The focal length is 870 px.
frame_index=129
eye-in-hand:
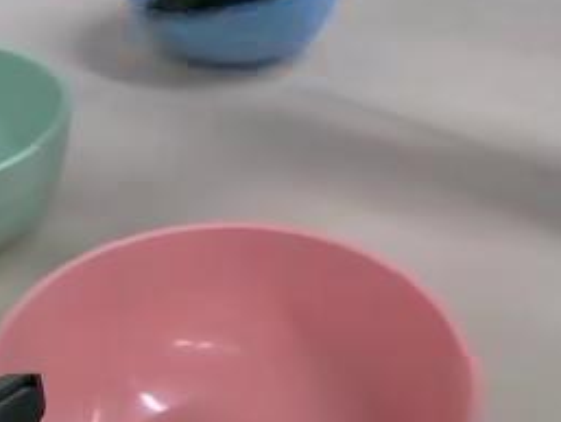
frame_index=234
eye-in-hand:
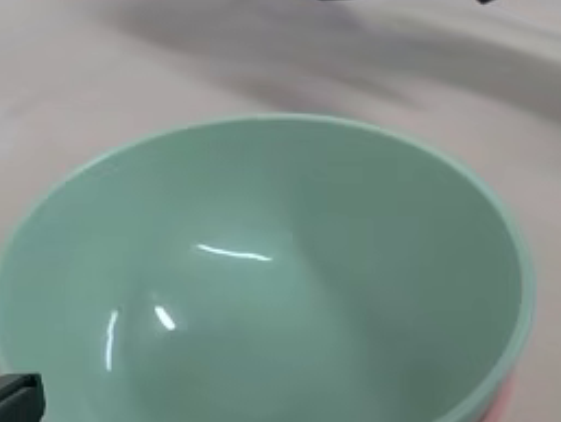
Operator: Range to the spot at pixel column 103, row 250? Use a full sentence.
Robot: The camera's distance to the spot at pixel column 103, row 250 comes out to 252 mm.
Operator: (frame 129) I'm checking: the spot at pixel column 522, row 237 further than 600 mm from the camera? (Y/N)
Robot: N
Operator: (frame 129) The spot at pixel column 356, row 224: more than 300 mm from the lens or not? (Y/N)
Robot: Y
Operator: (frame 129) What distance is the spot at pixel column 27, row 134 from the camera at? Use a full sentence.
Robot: The spot at pixel column 27, row 134 appears at a camera distance of 385 mm.
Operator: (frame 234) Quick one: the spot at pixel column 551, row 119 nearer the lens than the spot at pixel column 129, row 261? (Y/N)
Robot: N
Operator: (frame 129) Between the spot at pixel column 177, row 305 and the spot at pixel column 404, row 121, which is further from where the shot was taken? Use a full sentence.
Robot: Checking the spot at pixel column 404, row 121 against the spot at pixel column 177, row 305, the farther from the camera turns out to be the spot at pixel column 404, row 121.
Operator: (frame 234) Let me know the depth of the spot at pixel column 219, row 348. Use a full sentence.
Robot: The camera's distance to the spot at pixel column 219, row 348 comes out to 262 mm.
